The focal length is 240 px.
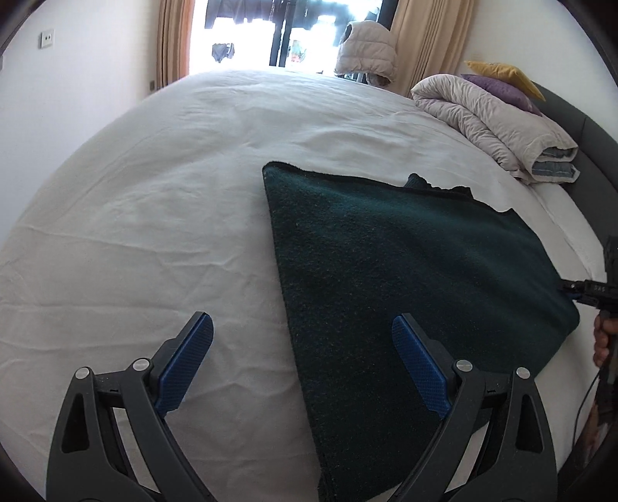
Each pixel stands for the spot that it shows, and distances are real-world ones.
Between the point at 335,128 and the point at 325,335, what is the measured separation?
382 millimetres

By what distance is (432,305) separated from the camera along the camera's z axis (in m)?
0.143

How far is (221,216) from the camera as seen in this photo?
7.52 inches

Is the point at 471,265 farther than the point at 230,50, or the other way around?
the point at 230,50

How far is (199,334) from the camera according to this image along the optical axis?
3.89 inches

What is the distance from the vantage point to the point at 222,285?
0.149 metres

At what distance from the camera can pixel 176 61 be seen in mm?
1343

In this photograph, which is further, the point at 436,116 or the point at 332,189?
the point at 436,116

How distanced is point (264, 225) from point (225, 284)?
0.207 ft

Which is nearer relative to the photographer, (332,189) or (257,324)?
(257,324)

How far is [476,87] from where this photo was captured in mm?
736

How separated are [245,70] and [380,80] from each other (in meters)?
1.482

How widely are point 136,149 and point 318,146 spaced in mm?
258

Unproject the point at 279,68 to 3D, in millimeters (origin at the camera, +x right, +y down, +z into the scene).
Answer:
(-123, -980, 1028)

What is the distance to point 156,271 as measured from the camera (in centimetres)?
14.2

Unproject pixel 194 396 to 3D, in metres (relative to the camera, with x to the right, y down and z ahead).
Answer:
(-0.056, 0.077, 0.098)

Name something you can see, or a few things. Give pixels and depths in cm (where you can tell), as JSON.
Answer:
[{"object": "dark green fleece garment", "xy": [406, 278], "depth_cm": 15.3}, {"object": "puffy jacket", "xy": [367, 50], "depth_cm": 142.2}, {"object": "white bed sheet", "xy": [154, 239], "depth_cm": 15.9}, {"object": "rolled beige duvet", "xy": [498, 128]}, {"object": "dark headboard", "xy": [591, 131]}]

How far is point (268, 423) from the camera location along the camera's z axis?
0.318 ft
